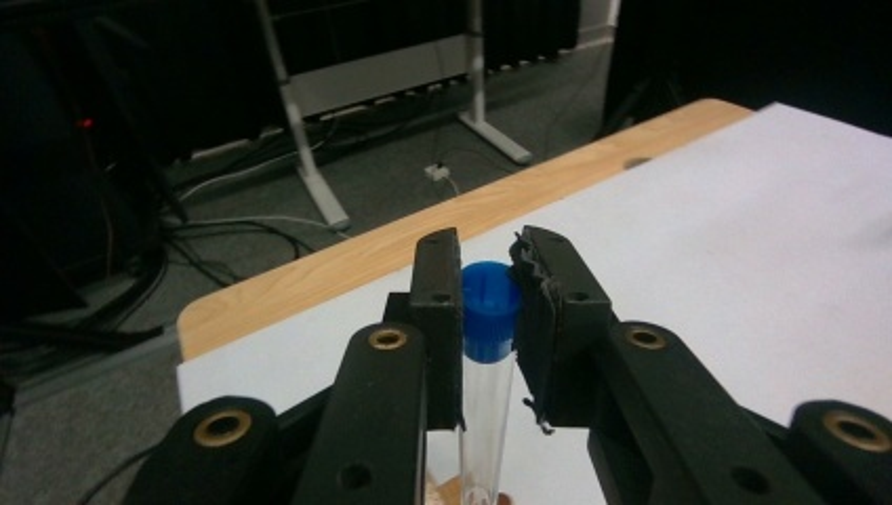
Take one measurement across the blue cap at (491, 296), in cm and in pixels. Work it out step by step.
Actual size ≈ 2.1 cm
Endpoints: (491, 261), (491, 362)
Size in the image = 362 - 261 = 101 px
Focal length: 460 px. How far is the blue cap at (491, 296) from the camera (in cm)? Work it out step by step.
Distance from the camera = focal length * actual size / size in the image = 460 * 2.1 / 101 = 9.6 cm
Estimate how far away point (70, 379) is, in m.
1.134
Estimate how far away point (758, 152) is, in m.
0.548
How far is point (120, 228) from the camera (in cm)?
126.4
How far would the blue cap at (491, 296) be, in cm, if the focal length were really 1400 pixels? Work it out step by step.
Distance from the camera = focal length * actual size / size in the image = 1400 * 2.1 / 101 = 29.1 cm
